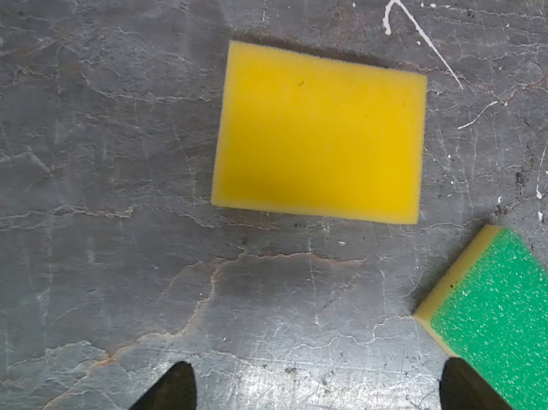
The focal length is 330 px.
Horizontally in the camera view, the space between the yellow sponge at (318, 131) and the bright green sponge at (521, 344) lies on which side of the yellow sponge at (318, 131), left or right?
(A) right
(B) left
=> A
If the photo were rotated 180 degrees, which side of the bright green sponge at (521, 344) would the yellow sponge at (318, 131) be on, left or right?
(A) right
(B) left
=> A
